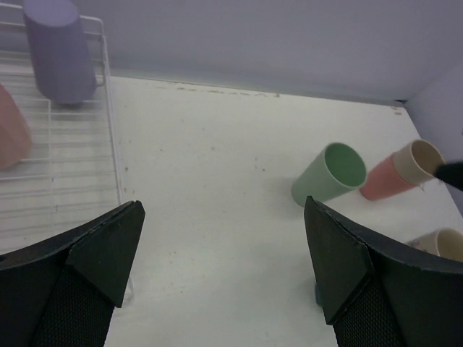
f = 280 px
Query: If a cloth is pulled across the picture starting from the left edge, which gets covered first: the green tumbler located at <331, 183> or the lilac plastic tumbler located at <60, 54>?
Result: the lilac plastic tumbler
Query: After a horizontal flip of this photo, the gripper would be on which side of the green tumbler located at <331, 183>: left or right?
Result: right
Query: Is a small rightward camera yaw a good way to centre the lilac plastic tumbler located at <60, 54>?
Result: no
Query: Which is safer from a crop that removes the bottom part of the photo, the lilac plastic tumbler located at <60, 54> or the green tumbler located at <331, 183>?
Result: the lilac plastic tumbler
